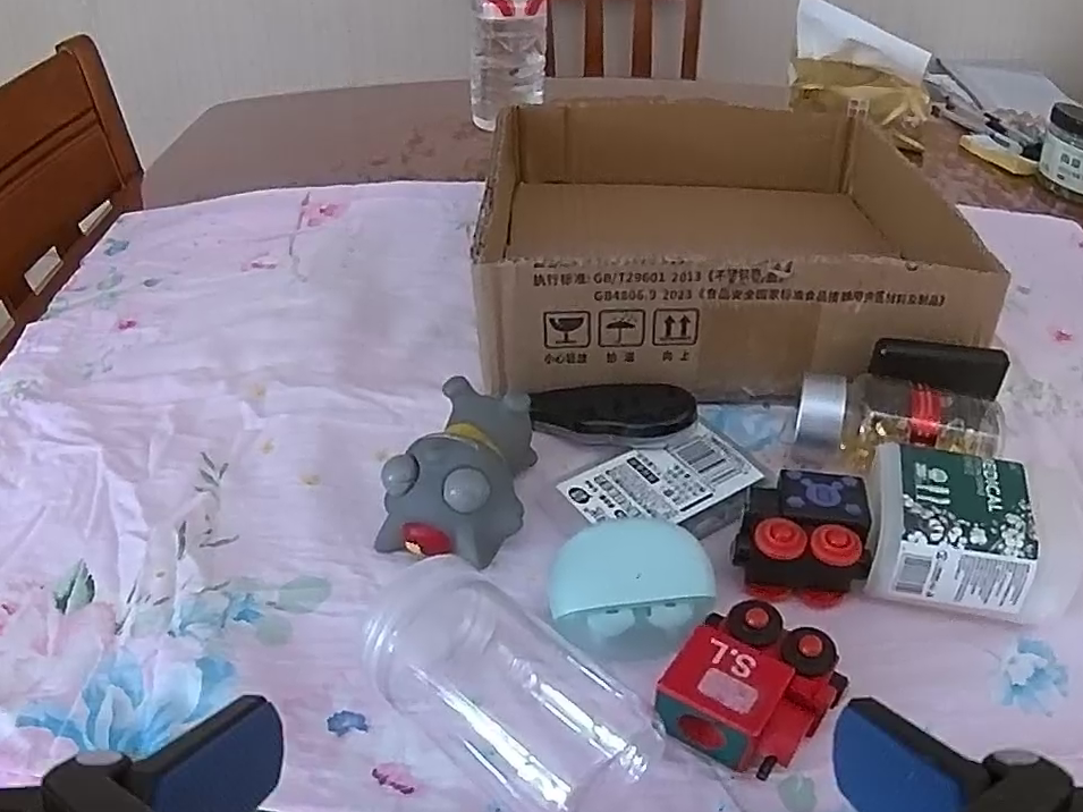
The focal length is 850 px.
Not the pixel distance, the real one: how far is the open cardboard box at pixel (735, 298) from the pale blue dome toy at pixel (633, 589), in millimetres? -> 147 millimetres
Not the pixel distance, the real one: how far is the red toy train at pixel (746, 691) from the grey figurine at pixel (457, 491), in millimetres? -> 126 millimetres
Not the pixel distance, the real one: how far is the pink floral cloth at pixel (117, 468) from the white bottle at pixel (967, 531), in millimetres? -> 365 millimetres
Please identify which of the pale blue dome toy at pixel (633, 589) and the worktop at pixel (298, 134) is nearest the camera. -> The pale blue dome toy
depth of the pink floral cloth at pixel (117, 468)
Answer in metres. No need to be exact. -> 0.36 metres
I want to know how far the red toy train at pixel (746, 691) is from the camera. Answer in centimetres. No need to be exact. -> 25 centimetres
